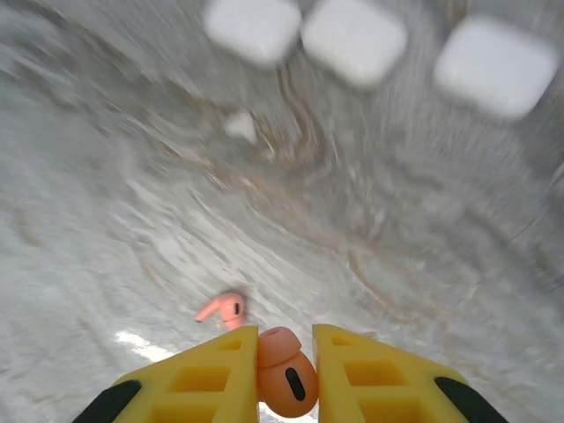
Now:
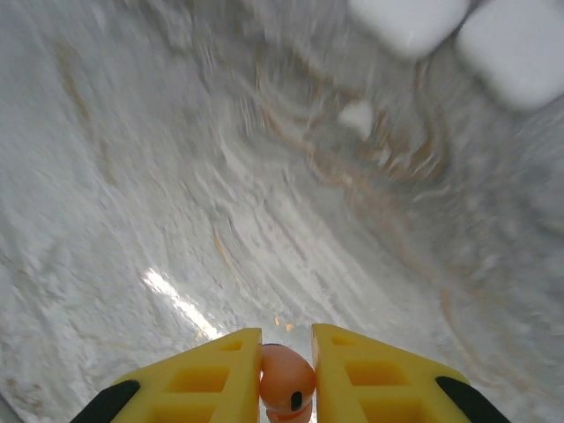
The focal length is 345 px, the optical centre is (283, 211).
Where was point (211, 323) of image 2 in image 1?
[160, 346]
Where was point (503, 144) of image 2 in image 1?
[363, 119]
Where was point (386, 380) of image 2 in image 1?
on the gripper
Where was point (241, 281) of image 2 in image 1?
[176, 298]
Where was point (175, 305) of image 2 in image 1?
[122, 339]
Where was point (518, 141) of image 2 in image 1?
[373, 113]
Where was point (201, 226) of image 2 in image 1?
[128, 260]
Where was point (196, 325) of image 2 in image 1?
[146, 352]
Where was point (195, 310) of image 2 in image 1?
[141, 339]
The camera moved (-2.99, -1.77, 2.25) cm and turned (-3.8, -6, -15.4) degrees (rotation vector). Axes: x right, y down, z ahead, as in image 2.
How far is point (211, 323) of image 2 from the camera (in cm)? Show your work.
In image 1: (160, 346)
Lens distortion: small
With the camera's turn undone = (160, 346) rotated by (3.8, 6, 15.4) degrees = (175, 286)
Parallax in y = 286 - 323 = -37 px
Pixels from centre = 286 - 211 = 75 px
Depth = (focal length · move down - pixels from centre · move ahead) / parallax = (345 · (-1.77) - 75 · 2.25) / (-37) = (-610.65 - 168.75) / (-37) = -779.4 / (-37) = 21.1 cm
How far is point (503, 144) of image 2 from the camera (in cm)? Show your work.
In image 1: (363, 119)
Lens distortion: small
With the camera's turn undone = (363, 119) rotated by (3.8, 6, 15.4) degrees = (430, 122)
Parallax in x = 430 - 503 = -73 px
Pixels from centre = 430 - 283 = 147 px
Depth = (focal length · move right - pixels from centre · move ahead) / parallax = (345 · (-2.99) - 147 · 2.25) / (-73) = (-1031.55 - 330.75) / (-73) = -1362.3 / (-73) = 18.7 cm
